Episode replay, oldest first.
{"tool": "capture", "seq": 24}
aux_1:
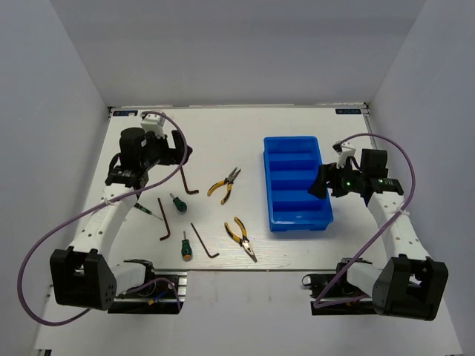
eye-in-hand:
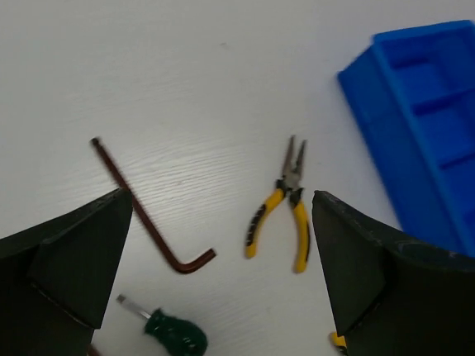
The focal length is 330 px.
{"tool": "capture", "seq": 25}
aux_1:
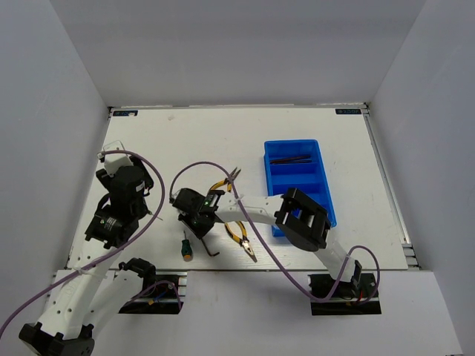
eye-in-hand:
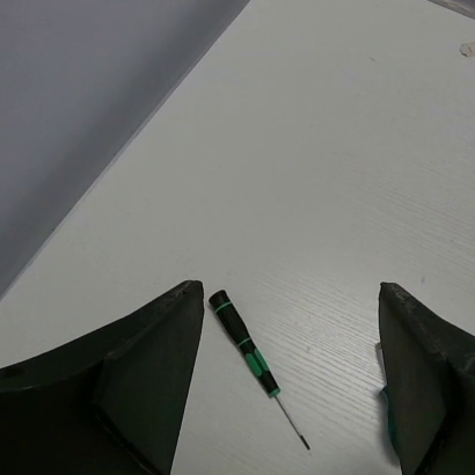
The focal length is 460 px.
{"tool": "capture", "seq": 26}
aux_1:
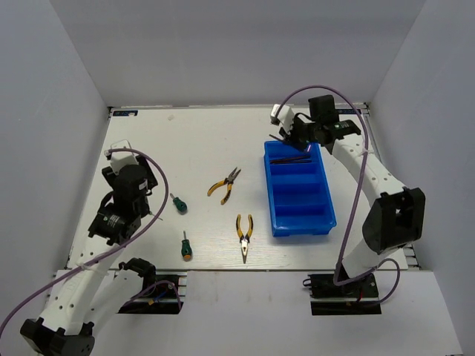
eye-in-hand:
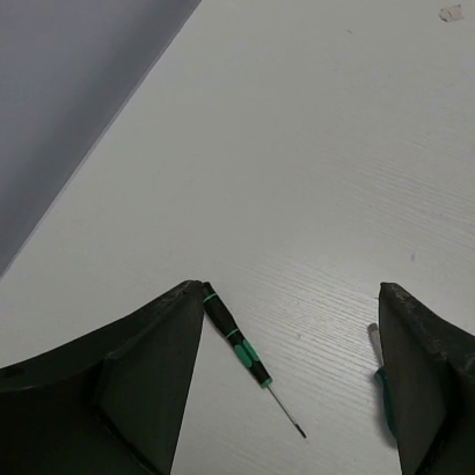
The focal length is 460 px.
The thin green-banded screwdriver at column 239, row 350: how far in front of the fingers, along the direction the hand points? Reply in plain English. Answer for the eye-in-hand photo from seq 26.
The gripper's remaining advance to be level with the thin green-banded screwdriver at column 239, row 350 is 0.081 meters.
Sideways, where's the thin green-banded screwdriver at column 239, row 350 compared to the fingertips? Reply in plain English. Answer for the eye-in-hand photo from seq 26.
The side offset from the fingertips to the thin green-banded screwdriver at column 239, row 350 works out to 0.048 meters to the left.
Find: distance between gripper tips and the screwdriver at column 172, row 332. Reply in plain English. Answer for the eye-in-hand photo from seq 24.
The screwdriver at column 172, row 332 sits 0.209 meters from the gripper's fingertips.
